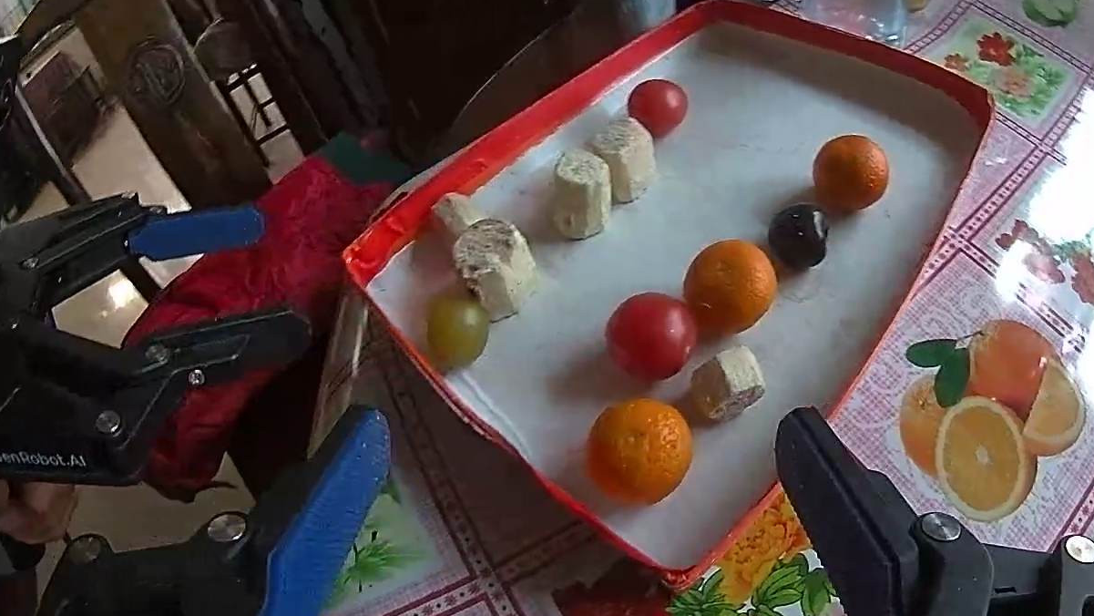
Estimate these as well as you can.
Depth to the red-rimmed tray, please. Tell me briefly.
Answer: The red-rimmed tray is at a depth of 31.7cm.
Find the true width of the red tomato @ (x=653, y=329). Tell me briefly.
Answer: From the image, the width of the red tomato @ (x=653, y=329) is estimated at 3.1cm.
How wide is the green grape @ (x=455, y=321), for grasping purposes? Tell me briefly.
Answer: The width of the green grape @ (x=455, y=321) is 2.5cm.
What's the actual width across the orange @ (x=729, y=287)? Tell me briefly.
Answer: To fit around the orange @ (x=729, y=287), the fingers should spread 3.4cm.
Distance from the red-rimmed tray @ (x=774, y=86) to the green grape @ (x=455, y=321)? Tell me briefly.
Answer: The estimated distance from the red-rimmed tray @ (x=774, y=86) to the green grape @ (x=455, y=321) is 23.5cm.
